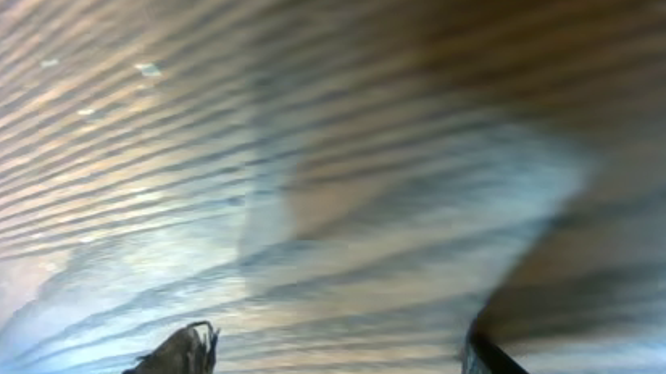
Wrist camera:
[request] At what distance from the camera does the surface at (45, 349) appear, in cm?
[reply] That's 22.1 centimetres.
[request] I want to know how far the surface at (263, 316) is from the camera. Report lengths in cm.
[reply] Around 12.2 centimetres.
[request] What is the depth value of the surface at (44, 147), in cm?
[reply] It's roughly 11.1 centimetres from the lens.
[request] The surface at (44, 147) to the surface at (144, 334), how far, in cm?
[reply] ~7.3 centimetres
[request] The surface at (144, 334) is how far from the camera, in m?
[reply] Close to 0.161 metres.
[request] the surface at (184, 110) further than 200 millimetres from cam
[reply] no
